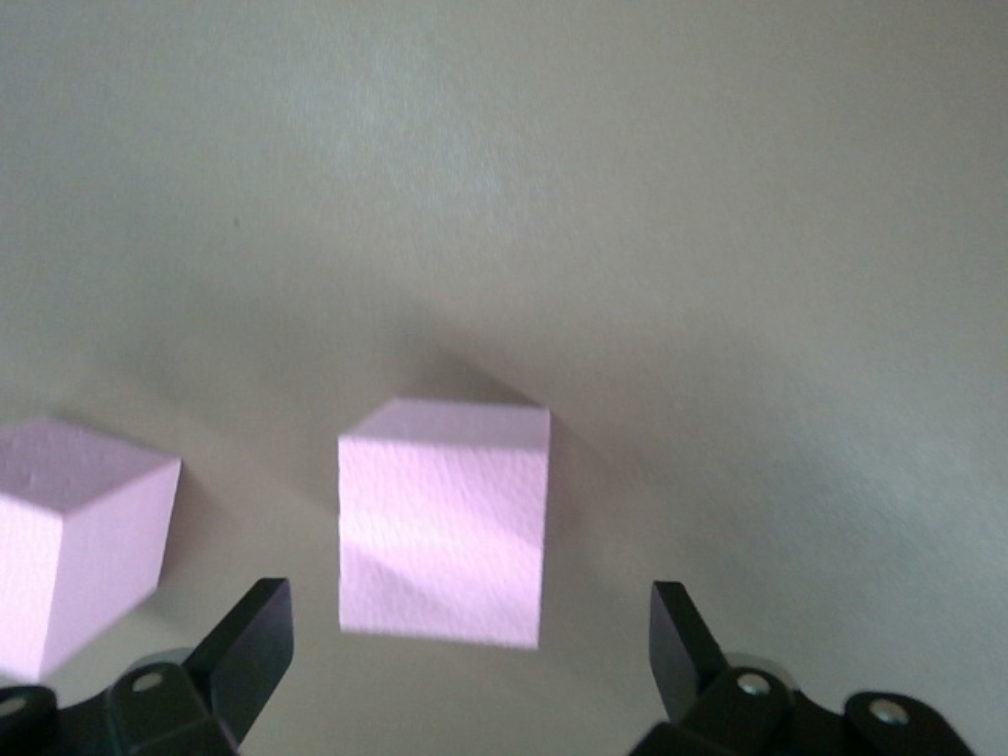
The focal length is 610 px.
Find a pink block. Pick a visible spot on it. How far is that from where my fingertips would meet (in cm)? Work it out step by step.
Where the fingertips would meet: at (470, 615), depth ~ 16.4 cm
Pink block: at (85, 496), depth ~ 20.1 cm
Ahead = object depth - fingertip depth = 20.1 - 16.4 = 3.7 cm
Right of the fingertips ~ -13.0 cm
Down from the fingertips ~ -2.5 cm
Straight-line distance = sqrt(ahead**2 + right**2 + down**2) = sqrt(3.7**2 + (-13.0)**2 + (-2.5)**2) = 13.7 cm
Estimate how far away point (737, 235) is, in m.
0.215
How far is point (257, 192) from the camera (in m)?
0.226
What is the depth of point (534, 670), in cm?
24.9
